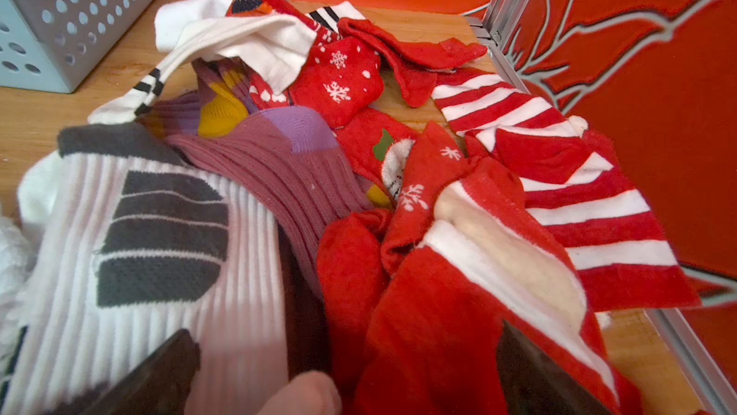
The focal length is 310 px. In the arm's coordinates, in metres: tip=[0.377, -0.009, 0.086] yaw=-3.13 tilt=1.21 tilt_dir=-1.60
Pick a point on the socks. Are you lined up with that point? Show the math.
Socks: at (335, 89)
Going straight down, the gripper lands at: (339, 367)
Offset right in the image ≈ -0.008 m
Offset up in the image ≈ 0.168 m
Image right, in the arm's axes = (cos(yaw), sin(yaw)) = (cos(-3.13), sin(-3.13)) = (-1.000, -0.012)
Image up, in the arm's axes = (-sin(yaw), cos(yaw)) = (0.012, -1.000)
Move = offset right × image right + offset up × image up = -0.008 × (-1.000, -0.012) + 0.168 × (0.012, -1.000) = (0.010, -0.168) m
New position = tip + move = (0.377, -0.009) + (0.010, -0.168) = (0.387, -0.177) m
Length of the move = √(0.010² + (-0.168)²) = 0.168 m
Lined up (within 0.02 m)? 0.168 ≥ 0.02, so no
